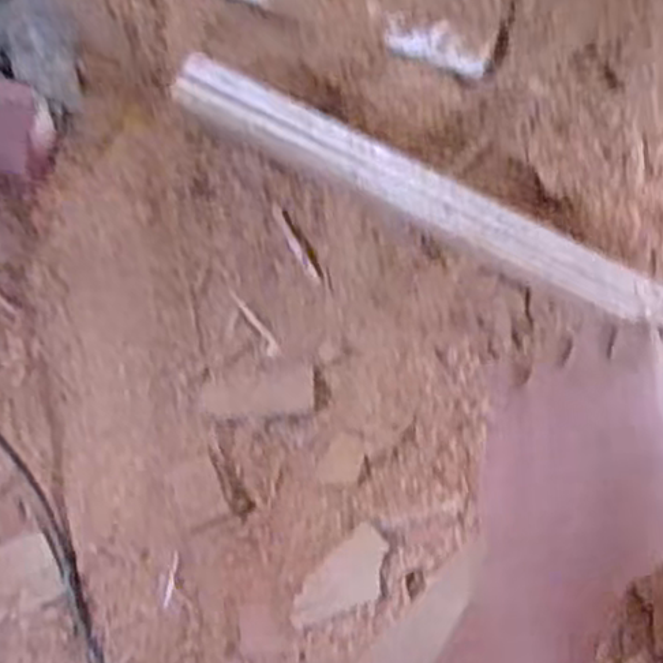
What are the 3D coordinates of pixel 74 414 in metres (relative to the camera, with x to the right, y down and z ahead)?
(-0.182, 0.063, 0.710)

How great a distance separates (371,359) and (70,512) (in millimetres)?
247

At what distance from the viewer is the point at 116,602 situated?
67.9 cm

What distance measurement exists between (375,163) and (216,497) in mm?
244

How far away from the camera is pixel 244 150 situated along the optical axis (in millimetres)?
713

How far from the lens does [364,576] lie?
617 mm

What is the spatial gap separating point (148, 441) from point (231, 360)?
0.082 metres

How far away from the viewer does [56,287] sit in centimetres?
73.4

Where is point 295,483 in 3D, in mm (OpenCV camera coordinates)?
(-24, 105, 648)

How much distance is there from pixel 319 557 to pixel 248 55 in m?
0.351

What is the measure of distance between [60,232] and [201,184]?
108 mm

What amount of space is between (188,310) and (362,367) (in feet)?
0.444

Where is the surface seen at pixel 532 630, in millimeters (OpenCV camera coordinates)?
(81, 121, 363)

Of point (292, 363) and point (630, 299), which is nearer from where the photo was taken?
point (630, 299)

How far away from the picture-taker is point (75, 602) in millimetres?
692

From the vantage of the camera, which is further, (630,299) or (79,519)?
(79,519)

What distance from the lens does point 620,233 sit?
61.5 cm

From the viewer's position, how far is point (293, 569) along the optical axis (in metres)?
0.633

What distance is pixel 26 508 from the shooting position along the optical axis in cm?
71.4

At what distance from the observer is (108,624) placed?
681 millimetres

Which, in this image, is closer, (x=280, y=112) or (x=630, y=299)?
(x=630, y=299)
